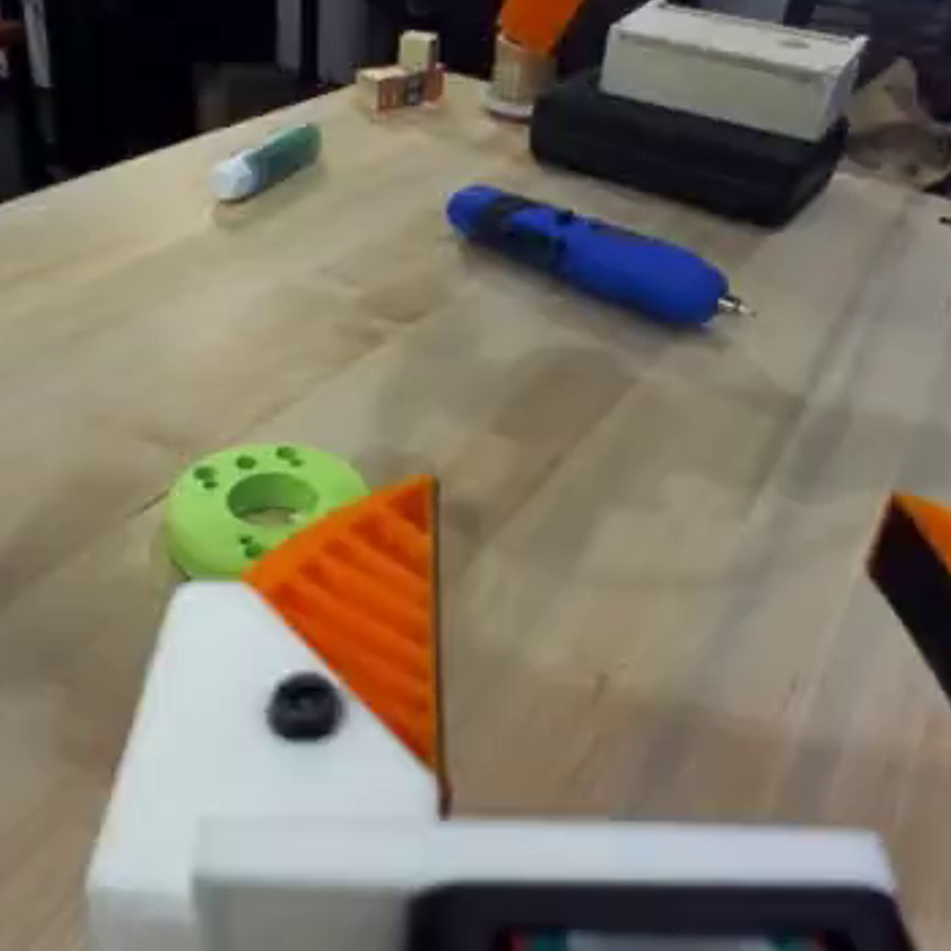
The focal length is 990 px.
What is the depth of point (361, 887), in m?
0.099
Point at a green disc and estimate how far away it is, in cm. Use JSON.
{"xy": [258, 489], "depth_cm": 43.5}
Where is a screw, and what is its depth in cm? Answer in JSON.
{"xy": [307, 694], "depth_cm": 13.2}
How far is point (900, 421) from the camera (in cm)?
55.9
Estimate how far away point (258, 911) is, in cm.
10.3
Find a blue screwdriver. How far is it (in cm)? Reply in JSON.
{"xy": [638, 272], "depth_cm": 61.3}
